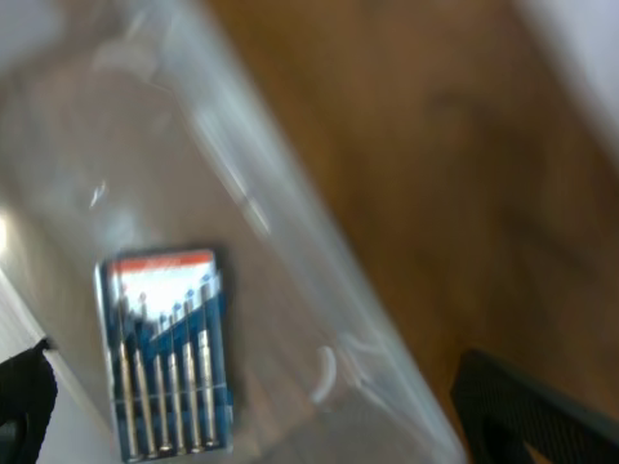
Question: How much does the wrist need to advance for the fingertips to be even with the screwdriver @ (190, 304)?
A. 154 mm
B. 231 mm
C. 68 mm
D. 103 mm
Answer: A. 154 mm

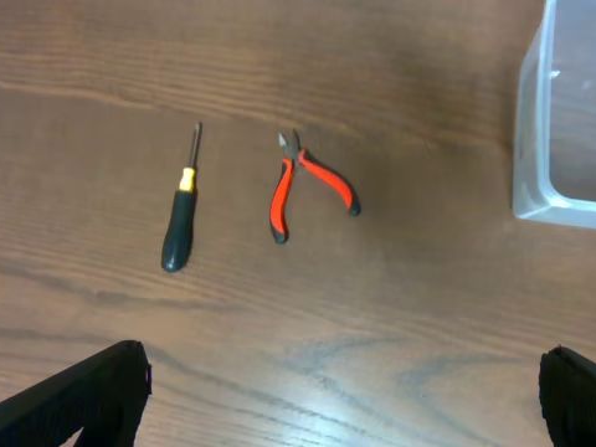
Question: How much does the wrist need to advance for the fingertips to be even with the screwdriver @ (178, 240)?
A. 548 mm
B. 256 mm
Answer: B. 256 mm

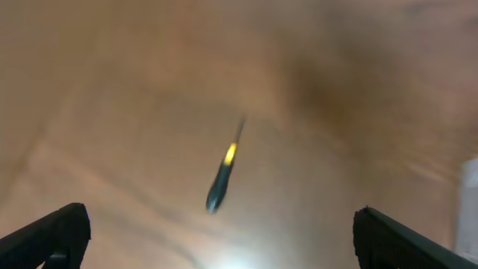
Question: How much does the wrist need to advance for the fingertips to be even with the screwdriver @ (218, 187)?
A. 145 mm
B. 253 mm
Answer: B. 253 mm

